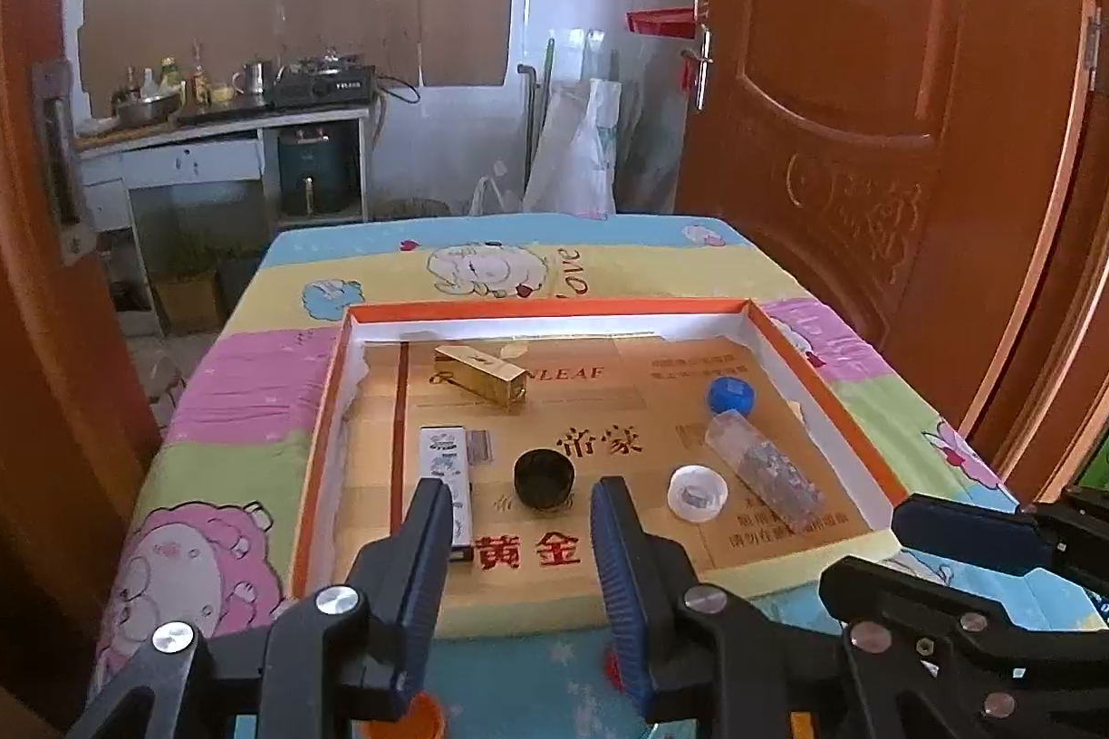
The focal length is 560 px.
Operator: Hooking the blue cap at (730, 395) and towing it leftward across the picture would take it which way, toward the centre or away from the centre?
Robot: Toward the centre.
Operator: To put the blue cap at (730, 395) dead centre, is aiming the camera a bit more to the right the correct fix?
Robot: Yes.
